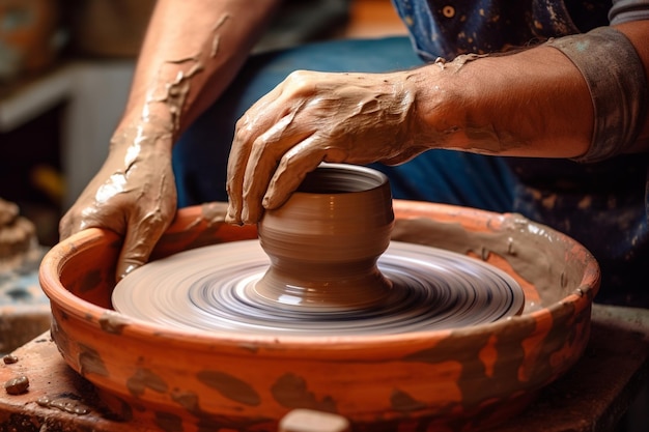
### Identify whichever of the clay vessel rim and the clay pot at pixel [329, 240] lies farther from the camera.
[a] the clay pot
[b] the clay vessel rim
a

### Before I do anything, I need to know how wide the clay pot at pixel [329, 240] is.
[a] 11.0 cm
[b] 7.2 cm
a

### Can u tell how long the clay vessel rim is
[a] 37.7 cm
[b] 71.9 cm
a

